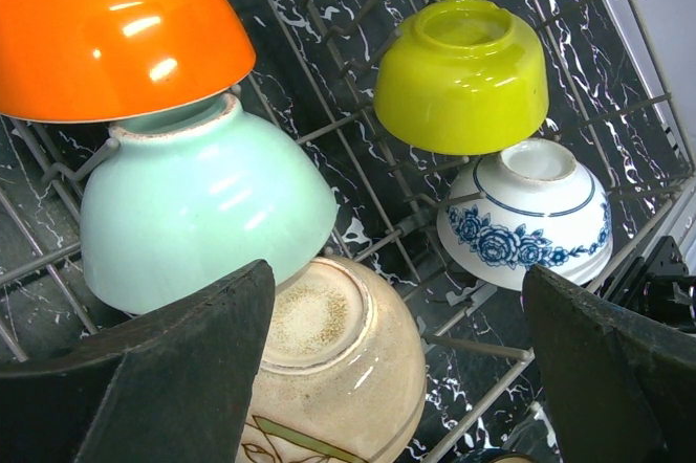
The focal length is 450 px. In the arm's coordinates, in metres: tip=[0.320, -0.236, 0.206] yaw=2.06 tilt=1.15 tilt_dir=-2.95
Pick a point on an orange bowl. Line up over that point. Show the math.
Orange bowl: pixel (110, 38)
Going straight down, the gripper lands at: (312, 278)
Offset right in the picture ≈ -0.089 m
Offset up in the picture ≈ 0.088 m
Picture right, in the arm's axes = (cos(yaw), sin(yaw)) = (cos(2.06), sin(2.06)) = (-0.470, 0.883)
Picture up, in the arm's axes = (-sin(yaw), cos(yaw)) = (-0.883, -0.470)
Move = offset right × picture right + offset up × picture up = -0.089 × (-0.470, 0.883) + 0.088 × (-0.883, -0.470) = (-0.036, -0.120) m
New position = tip + move = (0.320, -0.236) + (-0.036, -0.120) = (0.284, -0.356) m
Length of the move = √((-0.036)² + (-0.120)²) = 0.125 m
Lined up to begin with (within 0.02 m)? 0.125 ≥ 0.02, so no
